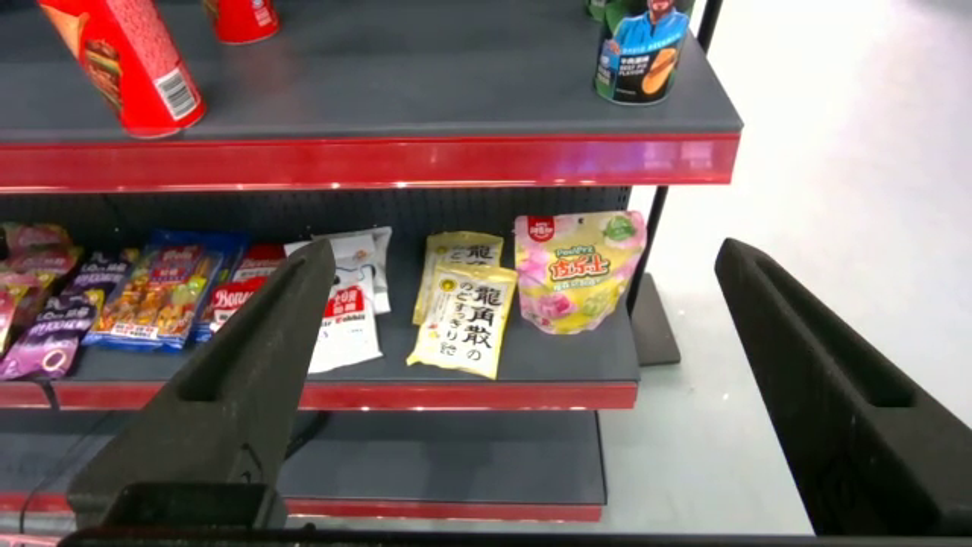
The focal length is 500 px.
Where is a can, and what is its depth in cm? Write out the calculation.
Location: (646, 23)
Endpoints: (601, 43), (679, 55)
Apparent span = √((679 - 601)² + (55 - 43)²) = 79 px
Real span ≈ 6.1 cm
Distance = focal length · real span / apparent span = 500 · 6.1 / 79 = 38.6 cm
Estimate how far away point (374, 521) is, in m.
1.07
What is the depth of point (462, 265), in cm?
84.7
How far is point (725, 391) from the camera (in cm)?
138.1
